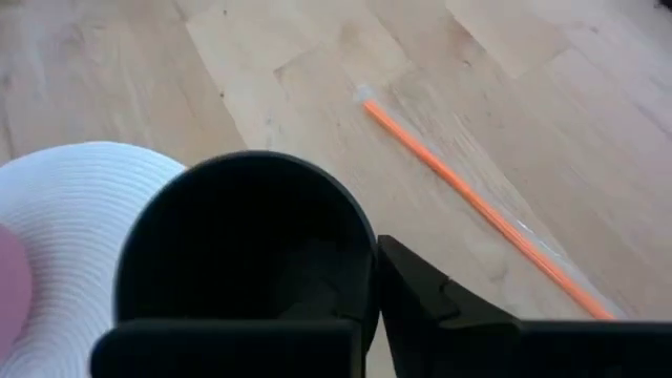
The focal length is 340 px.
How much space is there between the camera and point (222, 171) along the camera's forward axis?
11.8 centimetres

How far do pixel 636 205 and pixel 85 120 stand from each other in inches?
16.27

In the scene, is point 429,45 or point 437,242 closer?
point 437,242

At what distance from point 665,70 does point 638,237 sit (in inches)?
4.44

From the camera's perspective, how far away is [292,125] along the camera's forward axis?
0.254m

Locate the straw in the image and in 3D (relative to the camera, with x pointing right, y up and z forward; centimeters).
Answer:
(473, 205), at (8.6, -0.9, 21.4)

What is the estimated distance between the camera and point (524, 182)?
21.2 cm

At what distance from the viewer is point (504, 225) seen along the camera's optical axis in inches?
8.14

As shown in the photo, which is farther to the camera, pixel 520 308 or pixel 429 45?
pixel 429 45

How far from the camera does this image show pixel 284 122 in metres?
0.256

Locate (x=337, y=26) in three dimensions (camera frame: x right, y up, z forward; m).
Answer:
(0.001, 0.132, 0.271)

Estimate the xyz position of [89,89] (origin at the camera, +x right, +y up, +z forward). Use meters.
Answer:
(-0.222, 0.091, 0.302)

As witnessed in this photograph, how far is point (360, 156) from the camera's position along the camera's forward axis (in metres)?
0.237

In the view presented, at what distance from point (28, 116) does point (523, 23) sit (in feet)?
1.395

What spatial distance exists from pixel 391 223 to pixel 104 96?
27.3cm

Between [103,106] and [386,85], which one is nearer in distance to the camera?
[386,85]

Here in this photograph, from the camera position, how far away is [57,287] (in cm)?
24.9

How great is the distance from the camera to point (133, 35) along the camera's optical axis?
31.0 centimetres
